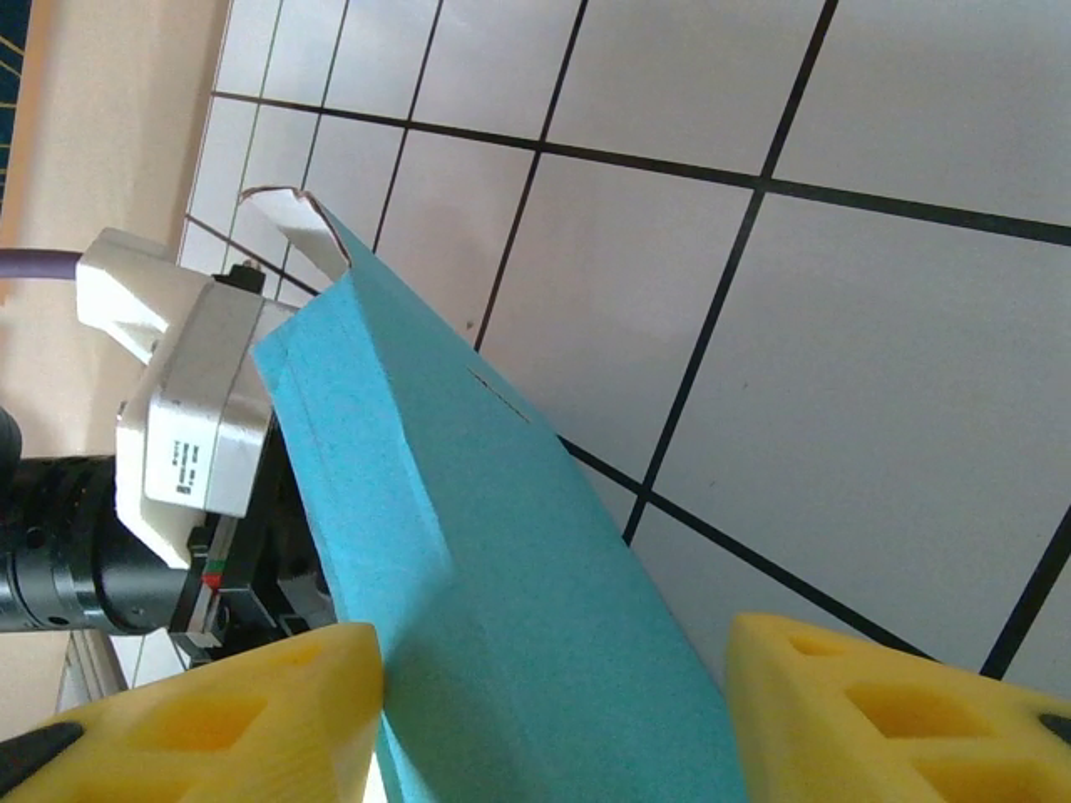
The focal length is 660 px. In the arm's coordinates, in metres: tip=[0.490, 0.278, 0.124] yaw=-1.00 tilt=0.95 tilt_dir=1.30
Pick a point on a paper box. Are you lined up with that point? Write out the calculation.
Paper box: at (548, 681)
Where the gripper would land if it went straight down: (549, 652)
Offset right in the picture ≈ 0.004 m
Offset up in the picture ≈ -0.003 m
Picture right, in the arm's axes = (cos(yaw), sin(yaw)) = (cos(-1.00), sin(-1.00)) = (0.540, -0.841)
Picture up, in the arm's axes = (-sin(yaw), cos(yaw)) = (0.841, 0.540)
Move = offset right × picture right + offset up × picture up = 0.004 × (0.540, -0.841) + (-0.003) × (0.841, 0.540) = (0.000, -0.005) m
New position = tip + move = (0.490, 0.278) + (0.000, -0.005) = (0.490, 0.273) m
Distance to move = √(0.000² + (-0.005)²) = 0.005 m
Lined up (within 0.02 m)? 0.005 < 0.02, so yes
